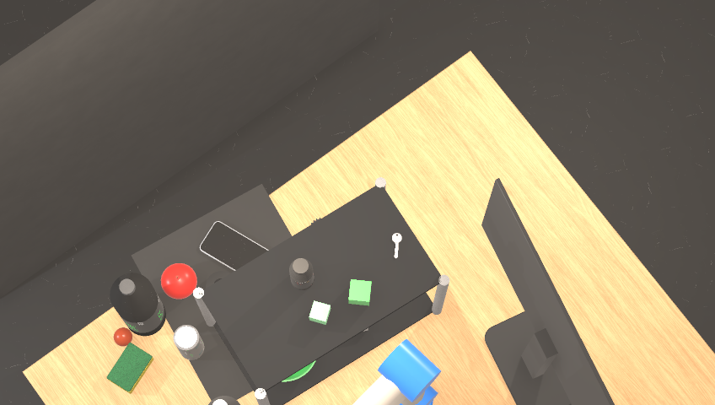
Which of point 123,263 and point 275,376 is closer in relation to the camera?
point 275,376

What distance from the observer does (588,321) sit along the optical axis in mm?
3653

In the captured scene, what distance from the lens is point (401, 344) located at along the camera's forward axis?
10.170 feet

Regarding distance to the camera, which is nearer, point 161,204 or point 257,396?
point 257,396

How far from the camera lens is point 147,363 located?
3.596 m

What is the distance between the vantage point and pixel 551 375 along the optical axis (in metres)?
3.614

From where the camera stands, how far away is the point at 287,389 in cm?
360.2

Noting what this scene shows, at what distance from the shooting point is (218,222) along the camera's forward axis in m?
3.694

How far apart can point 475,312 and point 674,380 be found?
1.451 feet

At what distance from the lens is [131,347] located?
360.4cm

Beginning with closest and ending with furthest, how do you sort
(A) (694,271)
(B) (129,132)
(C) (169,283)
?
(C) (169,283) → (B) (129,132) → (A) (694,271)

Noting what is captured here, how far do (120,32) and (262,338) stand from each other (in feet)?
2.172

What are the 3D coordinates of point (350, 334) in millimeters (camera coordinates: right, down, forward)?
(-14, 256, 3328)

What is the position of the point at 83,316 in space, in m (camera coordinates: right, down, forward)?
(-0.688, 0.286, 4.298)

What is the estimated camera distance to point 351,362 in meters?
3.620

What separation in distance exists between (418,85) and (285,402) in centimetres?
116.3

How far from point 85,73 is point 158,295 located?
0.485 m
